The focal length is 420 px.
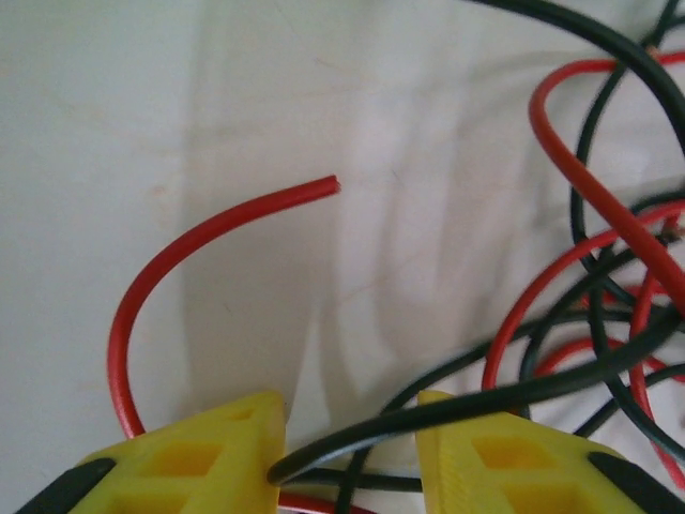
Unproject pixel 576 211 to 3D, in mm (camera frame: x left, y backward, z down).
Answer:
(-59, -106, -11)

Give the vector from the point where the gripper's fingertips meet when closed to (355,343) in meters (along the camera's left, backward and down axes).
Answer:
(-0.001, -0.005, -0.015)

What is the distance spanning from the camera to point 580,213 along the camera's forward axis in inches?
4.16

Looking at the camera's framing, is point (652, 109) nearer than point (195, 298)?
No

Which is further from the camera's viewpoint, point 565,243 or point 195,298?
point 565,243

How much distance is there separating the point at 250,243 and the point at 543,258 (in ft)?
0.246

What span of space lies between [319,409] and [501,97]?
0.088 meters

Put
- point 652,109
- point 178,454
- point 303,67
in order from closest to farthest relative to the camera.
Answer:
point 178,454, point 303,67, point 652,109

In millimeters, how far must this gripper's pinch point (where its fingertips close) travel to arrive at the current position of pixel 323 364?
12

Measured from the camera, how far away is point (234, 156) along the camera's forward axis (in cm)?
9.0

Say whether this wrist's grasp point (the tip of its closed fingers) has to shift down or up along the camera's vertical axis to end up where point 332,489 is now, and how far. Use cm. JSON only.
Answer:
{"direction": "down", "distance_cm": 1.9}

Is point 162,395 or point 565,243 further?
point 565,243

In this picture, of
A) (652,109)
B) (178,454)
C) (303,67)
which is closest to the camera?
(178,454)

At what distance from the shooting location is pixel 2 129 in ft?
0.259

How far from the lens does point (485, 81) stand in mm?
104

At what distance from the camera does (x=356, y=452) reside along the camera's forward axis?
94mm

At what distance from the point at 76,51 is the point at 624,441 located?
0.166 metres

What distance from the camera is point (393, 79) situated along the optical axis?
3.85 inches

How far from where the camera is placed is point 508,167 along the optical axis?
106mm

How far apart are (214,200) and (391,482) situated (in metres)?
0.076

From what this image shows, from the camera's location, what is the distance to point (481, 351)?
0.103 metres

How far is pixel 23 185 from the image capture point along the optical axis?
0.263 feet

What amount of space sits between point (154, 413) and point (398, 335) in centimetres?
5.6

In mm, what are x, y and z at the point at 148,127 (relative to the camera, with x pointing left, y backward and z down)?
(40, -85, -26)

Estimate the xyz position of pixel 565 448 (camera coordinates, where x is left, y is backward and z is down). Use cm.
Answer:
(-3.5, -6.5, 3.0)

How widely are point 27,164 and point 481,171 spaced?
0.322 ft

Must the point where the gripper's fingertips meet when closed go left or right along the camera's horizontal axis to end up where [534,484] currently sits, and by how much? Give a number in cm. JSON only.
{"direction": "right", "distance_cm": 2.5}
